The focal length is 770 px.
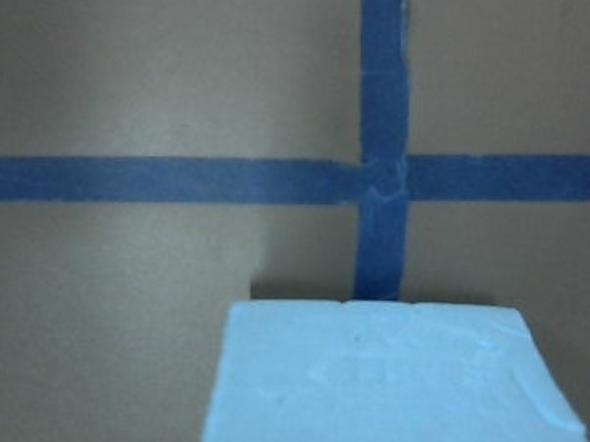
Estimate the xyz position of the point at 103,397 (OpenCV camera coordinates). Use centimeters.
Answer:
(-4.5, 4.2, 18.3)

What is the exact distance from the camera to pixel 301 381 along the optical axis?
130mm

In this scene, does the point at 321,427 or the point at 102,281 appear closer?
the point at 321,427

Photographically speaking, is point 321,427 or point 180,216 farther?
point 180,216

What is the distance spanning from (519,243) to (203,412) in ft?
0.270

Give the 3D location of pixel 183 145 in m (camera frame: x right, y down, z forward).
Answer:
(-0.023, -0.016, 0.163)

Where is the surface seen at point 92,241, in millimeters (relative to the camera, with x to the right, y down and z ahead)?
(-45, 5, 172)

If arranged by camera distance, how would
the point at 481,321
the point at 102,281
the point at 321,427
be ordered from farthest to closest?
the point at 102,281 → the point at 481,321 → the point at 321,427

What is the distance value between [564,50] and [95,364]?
124mm

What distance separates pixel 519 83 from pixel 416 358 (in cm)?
5.9

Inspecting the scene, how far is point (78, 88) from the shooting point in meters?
0.162

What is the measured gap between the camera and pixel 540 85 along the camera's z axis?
0.500ft

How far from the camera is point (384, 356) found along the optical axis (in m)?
0.138

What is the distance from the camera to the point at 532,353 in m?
0.141

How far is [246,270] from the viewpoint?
17.0 cm

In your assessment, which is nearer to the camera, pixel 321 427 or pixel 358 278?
pixel 321 427

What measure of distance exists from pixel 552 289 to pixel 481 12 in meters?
0.061

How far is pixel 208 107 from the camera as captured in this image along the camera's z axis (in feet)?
0.526

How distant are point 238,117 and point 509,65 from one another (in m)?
0.056

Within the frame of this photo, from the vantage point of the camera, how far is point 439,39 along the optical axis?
15.2 cm

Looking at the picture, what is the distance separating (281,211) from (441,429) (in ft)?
0.208

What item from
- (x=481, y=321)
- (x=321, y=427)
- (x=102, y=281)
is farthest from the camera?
(x=102, y=281)

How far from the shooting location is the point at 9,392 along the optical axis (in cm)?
18.5
